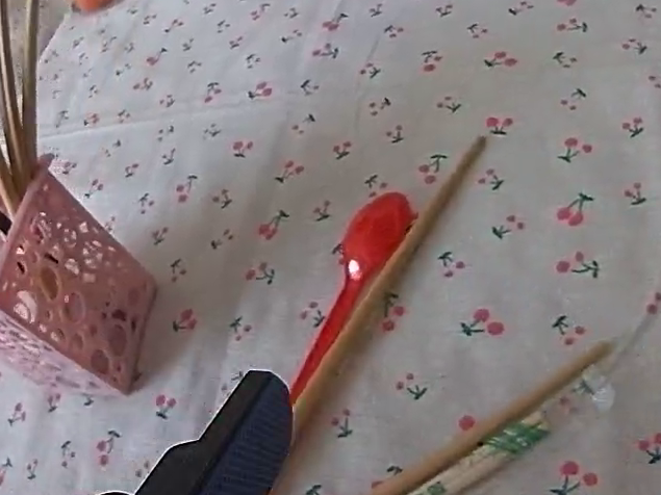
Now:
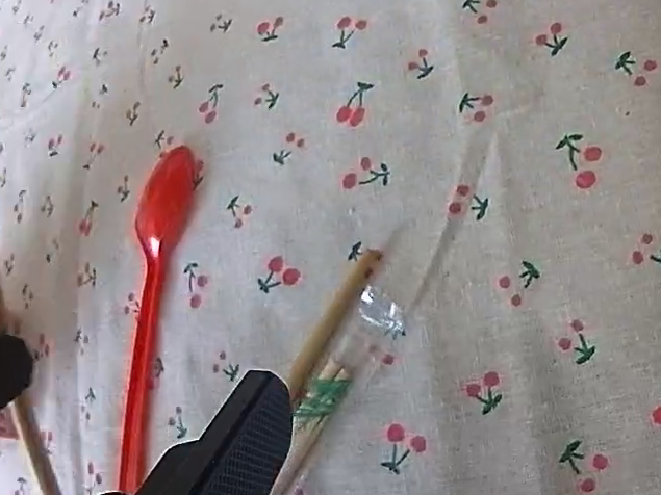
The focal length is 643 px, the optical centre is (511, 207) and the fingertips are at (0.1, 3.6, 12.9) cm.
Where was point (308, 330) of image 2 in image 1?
[512, 378]
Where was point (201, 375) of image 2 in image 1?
[381, 388]
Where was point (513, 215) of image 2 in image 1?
out of view
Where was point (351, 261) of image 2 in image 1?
[555, 329]
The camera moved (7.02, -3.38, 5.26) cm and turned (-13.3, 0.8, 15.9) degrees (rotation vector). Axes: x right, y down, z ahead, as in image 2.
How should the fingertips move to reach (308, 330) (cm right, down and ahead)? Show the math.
Match in image 1: (512, 378)
Lens distortion: small
With the camera's turn undone = (512, 378) rotated by (13.3, -0.8, -15.9) degrees = (528, 221)
Shift in x = 528 − 308 = 220 px
Pixels from centre = 528 − 511 = 17 px
Depth = (focal length × move right − pixels from centre × move ahead) ÷ shift = (643 × 7.02 − 17 × 5.26) ÷ 220 = (4513.86 − 89.42) ÷ 220 = 4424.44 ÷ 220 = 20.1 cm
Right of the camera ≈ -6.7 cm
Down from the camera ≈ 4.0 cm
From the fingertips = (right, down, depth) − fingertips = (-6.7, 4.0, 20.1) − (0.1, 3.6, 12.9) = (-6.8, 0.4, 7.2) cm
Between the fingers? no
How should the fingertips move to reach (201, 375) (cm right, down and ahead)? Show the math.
Match in image 1: (381, 388)
Lens distortion: too large to triangulate
Depth ≈ 20.8 cm
Right of the camera ≈ -11.2 cm
Down from the camera ≈ 6.1 cm
From the fingertips = (right, down, depth) − fingertips = (-11.2, 6.1, 20.8) − (0.1, 3.6, 12.9) = (-11.3, 2.5, 7.9) cm
Between the fingers? no
